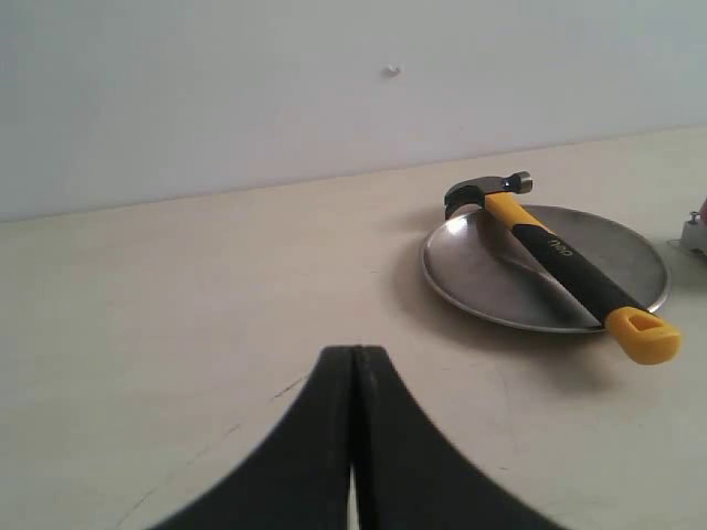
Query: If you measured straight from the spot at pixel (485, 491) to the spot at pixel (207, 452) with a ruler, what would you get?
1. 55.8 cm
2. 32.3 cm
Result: 2. 32.3 cm
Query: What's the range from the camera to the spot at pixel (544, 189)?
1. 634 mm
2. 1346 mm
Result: 1. 634 mm
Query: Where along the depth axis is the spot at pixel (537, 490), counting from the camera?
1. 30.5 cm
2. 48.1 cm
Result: 1. 30.5 cm
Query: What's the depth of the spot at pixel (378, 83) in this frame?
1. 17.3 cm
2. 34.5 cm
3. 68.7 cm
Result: 3. 68.7 cm
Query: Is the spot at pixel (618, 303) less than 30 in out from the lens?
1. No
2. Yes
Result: 2. Yes
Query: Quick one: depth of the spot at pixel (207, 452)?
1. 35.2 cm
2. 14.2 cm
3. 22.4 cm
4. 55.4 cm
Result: 1. 35.2 cm
